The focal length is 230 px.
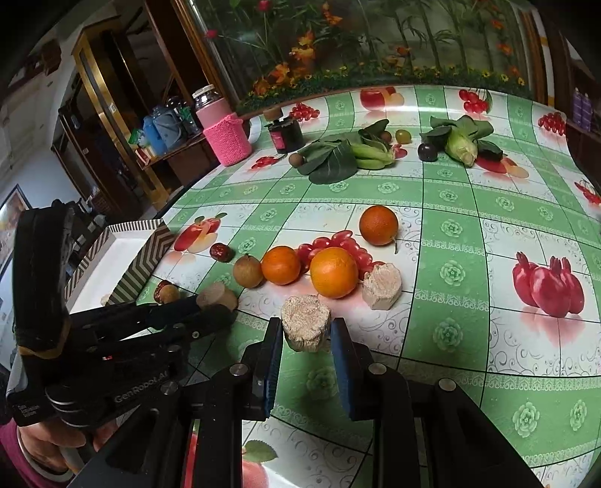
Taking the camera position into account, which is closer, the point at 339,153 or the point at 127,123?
the point at 339,153

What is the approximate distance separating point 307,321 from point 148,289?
0.797 ft

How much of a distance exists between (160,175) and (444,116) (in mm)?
2143

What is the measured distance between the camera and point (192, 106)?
1.141 m

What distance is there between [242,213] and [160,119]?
58.97 inches

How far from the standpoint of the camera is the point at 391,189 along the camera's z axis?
0.227 m

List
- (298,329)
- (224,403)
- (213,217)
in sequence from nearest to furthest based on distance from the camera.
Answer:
(224,403) → (298,329) → (213,217)

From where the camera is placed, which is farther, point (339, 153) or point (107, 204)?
point (107, 204)

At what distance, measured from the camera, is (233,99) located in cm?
111.3

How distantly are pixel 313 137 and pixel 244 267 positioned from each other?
1.171 feet

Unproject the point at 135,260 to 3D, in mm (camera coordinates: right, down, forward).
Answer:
(-214, -9, 241)

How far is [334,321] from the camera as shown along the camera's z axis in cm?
11.6

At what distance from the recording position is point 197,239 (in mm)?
284

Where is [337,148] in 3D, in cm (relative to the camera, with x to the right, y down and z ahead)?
(4.3, -14.6, 25.5)

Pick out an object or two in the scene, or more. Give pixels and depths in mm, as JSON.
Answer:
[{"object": "red date", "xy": [220, 252], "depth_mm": 223}, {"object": "brown longan", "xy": [248, 271], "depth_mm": 182}]

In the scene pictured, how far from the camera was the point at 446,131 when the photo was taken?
0.722ft

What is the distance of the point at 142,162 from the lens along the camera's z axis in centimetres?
149.1

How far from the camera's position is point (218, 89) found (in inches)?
40.14
